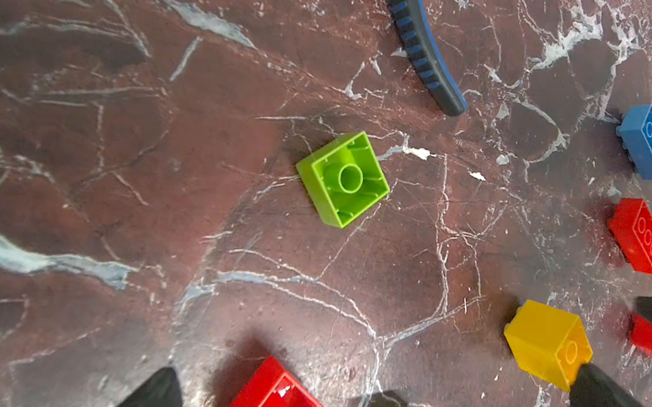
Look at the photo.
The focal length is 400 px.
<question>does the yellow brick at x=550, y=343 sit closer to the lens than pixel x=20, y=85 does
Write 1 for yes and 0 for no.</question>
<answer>0</answer>
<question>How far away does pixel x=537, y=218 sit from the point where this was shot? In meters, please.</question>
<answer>0.29 meters.</answer>
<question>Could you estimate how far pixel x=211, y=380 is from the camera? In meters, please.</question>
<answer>Close to 0.19 meters.</answer>
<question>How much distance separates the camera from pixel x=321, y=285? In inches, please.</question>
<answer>It's roughly 8 inches from the lens.</answer>
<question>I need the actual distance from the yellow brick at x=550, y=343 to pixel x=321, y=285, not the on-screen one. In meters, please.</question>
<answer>It's about 0.15 meters.</answer>
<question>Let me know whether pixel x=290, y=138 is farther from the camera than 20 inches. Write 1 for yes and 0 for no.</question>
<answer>0</answer>
